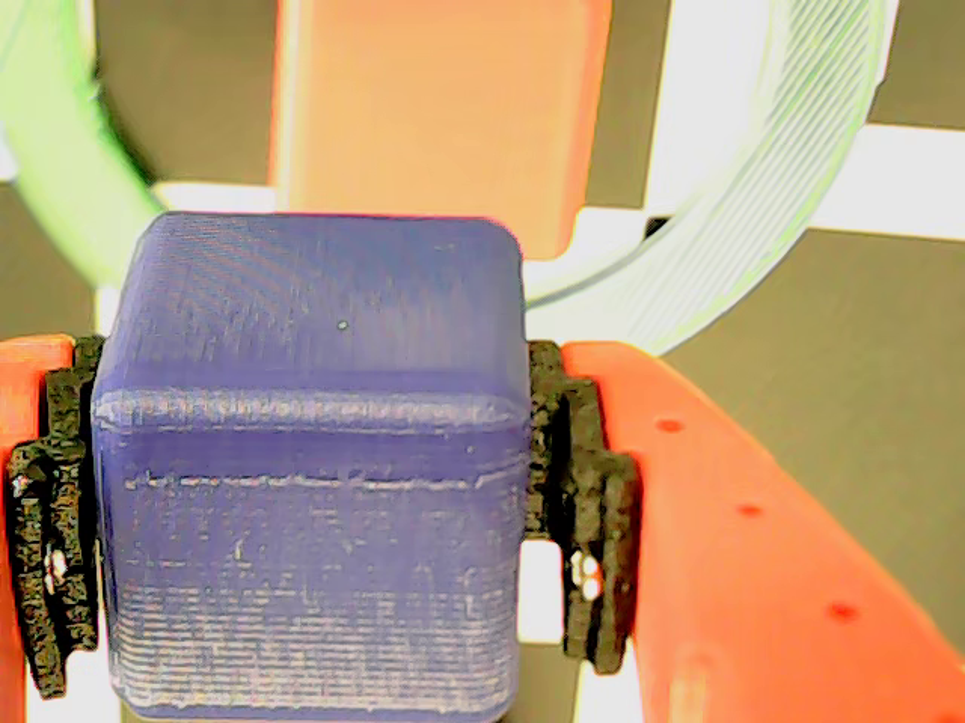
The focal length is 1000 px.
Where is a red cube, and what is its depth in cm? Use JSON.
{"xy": [428, 115], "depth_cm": 21.1}
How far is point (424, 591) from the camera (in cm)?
10.5
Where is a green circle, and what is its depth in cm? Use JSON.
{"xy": [822, 164], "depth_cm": 22.1}
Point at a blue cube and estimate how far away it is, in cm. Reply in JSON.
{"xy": [309, 482], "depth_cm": 10.0}
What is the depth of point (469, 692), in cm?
10.9
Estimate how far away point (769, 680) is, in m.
0.074
